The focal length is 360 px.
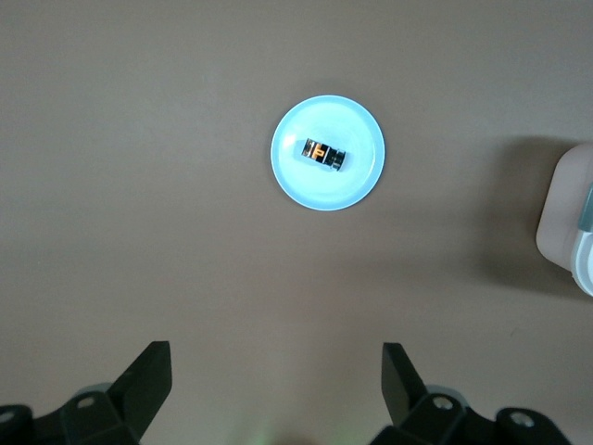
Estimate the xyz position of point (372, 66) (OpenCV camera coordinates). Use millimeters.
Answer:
(118, -258, 575)

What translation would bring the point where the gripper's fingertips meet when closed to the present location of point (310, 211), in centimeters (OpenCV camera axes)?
(3.0, -8.8, 45.9)

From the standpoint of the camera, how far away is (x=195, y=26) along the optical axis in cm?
58.4

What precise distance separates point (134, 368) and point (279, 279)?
0.53 metres

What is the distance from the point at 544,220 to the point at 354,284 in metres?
0.32

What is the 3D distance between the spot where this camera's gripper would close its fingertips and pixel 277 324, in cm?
51.4

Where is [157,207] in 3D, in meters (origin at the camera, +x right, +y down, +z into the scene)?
(-0.255, -0.034, 0.641)

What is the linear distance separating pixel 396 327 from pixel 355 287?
0.347 ft

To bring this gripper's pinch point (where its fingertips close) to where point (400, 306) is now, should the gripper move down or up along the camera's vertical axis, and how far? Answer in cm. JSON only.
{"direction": "down", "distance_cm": 8.1}

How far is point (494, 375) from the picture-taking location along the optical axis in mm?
651

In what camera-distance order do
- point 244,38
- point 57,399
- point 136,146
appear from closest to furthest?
point 244,38
point 136,146
point 57,399

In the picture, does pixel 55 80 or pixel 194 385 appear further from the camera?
pixel 194 385

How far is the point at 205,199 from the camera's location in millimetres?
632

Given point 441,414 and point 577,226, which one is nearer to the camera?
point 441,414

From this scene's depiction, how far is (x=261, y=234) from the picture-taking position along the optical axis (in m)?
0.64

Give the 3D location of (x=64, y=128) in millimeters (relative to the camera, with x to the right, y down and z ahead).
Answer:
(-415, -173, 628)

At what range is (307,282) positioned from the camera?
64.5 centimetres

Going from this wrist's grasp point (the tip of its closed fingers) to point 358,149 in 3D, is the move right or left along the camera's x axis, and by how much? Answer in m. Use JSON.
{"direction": "right", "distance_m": 0.107}

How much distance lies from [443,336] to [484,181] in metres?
0.28

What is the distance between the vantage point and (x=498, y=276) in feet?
2.03

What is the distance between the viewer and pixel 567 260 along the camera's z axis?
0.50m

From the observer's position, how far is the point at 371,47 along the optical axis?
0.57m

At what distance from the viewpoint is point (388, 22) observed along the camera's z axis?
56.3 centimetres

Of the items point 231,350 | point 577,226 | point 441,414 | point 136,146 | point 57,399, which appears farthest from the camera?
point 57,399

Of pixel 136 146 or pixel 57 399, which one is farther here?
pixel 57 399

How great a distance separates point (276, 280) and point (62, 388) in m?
0.50

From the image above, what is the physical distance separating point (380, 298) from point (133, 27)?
2.044 ft
